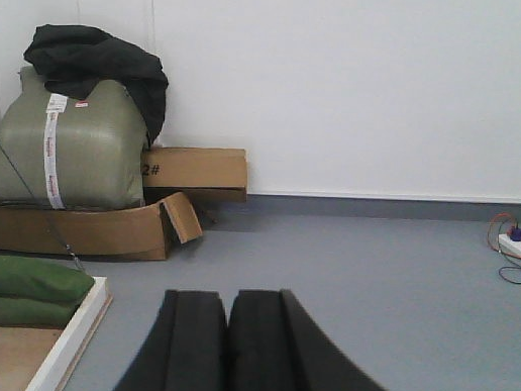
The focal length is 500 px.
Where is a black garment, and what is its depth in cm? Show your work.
Pixel: (77, 56)
Edges: (33, 38), (165, 105)
Size in the image = √((165 - 33)² + (105 - 38)²) = 148 px
Real size ≈ 59.9 cm
Depth = focal length × real size / size in the image = 500 × 59.9 / 148 = 202.4 cm
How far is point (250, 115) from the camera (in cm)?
236.7
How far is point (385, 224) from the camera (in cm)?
240.2
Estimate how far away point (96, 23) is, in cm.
228.8
